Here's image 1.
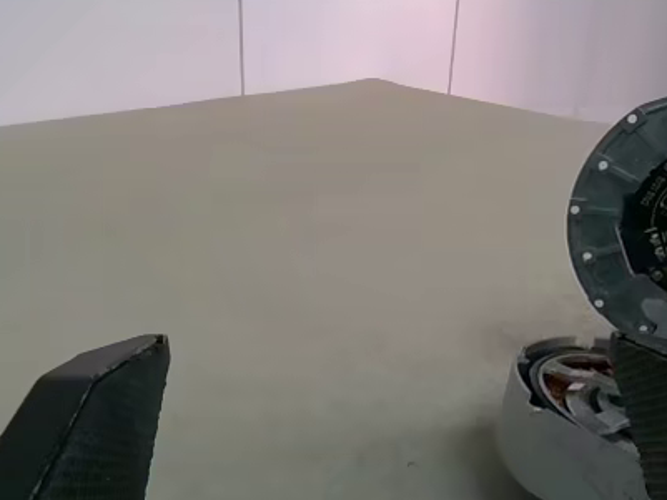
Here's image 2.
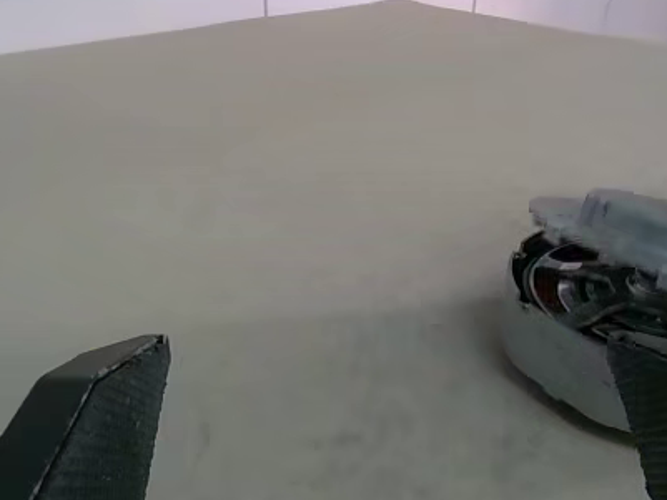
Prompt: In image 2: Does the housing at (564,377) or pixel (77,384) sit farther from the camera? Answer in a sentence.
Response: Seen from the camera, of the housing at (564,377) and pixel (77,384) the further one is the housing at (564,377).

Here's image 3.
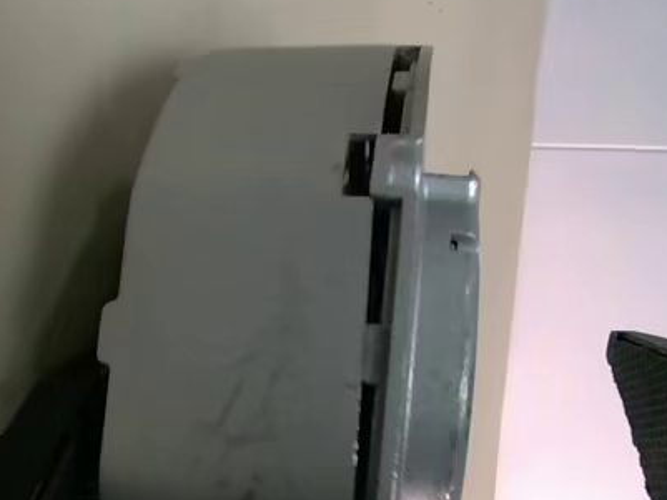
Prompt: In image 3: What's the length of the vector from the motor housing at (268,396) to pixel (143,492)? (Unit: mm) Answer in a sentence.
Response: The distance from the motor housing at (268,396) to pixel (143,492) is 17 millimeters.

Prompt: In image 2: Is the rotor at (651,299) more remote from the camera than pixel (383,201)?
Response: no

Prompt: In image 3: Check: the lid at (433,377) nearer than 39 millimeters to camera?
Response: no

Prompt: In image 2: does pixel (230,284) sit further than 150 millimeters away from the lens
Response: yes

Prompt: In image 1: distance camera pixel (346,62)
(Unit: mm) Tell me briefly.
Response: The distance from the camera to pixel (346,62) is 897 millimeters.

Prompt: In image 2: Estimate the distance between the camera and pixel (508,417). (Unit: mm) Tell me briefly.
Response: Pixel (508,417) is at a depth of 197 millimeters.

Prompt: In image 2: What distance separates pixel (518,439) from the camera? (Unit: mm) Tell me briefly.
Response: Along the camera's viewing axis, pixel (518,439) is 189 millimeters out.

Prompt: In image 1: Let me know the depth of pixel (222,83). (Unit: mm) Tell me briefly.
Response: Pixel (222,83) lies at roughly 823 millimeters from the camera.

